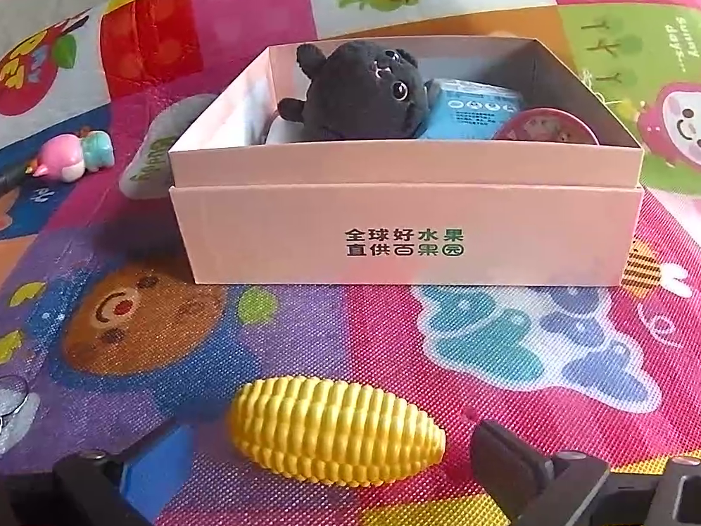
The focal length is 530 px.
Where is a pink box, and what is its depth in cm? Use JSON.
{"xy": [407, 236], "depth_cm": 21.3}
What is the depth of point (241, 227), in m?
0.221
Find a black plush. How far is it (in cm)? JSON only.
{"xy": [357, 91], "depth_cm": 25.4}
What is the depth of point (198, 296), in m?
0.239
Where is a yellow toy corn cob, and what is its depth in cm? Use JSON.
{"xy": [336, 440], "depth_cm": 12.6}
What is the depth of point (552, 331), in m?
0.201
